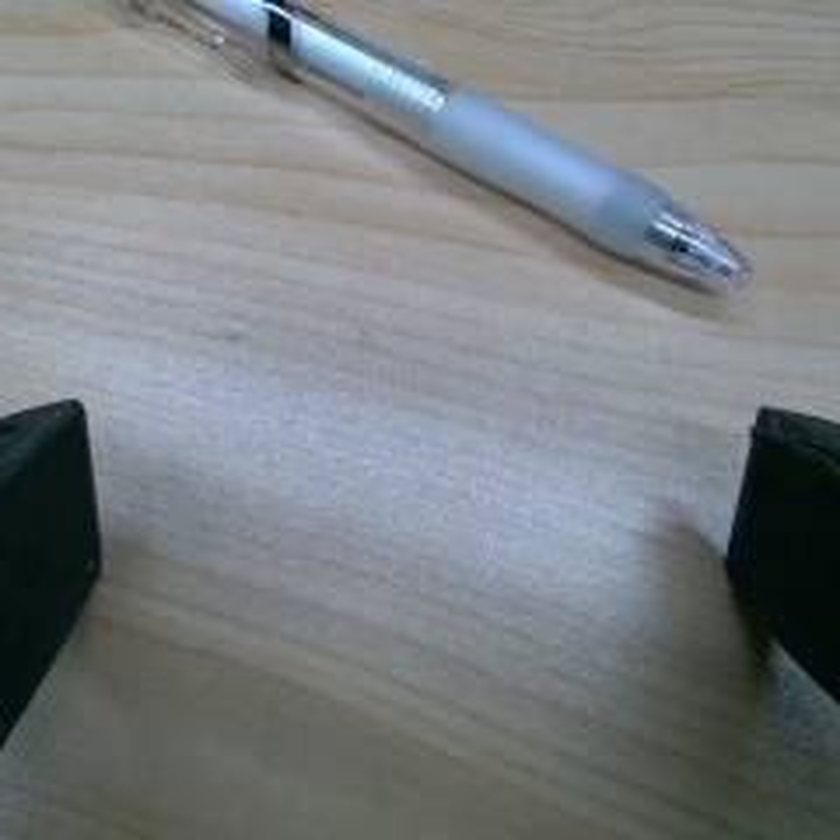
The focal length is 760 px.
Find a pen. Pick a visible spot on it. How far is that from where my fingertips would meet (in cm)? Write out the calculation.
Where the fingertips would meet: pixel (408, 463), depth: about 11.2 cm
Pen: pixel (579, 190), depth: about 11.8 cm
Forward = object depth - fingertip depth = 11.8 - 11.2 = 0.6 cm
Right of the fingertips: about 2.7 cm
Down from the fingertips: about -4.2 cm
Distance = sqrt(forward^2 + right^2 + down^2) = sqrt(0.6^2 + 2.7^2 + (-4.2)^2) = 5.0 cm
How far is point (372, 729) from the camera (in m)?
0.091
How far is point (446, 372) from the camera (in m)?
0.114
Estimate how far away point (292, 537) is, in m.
0.102
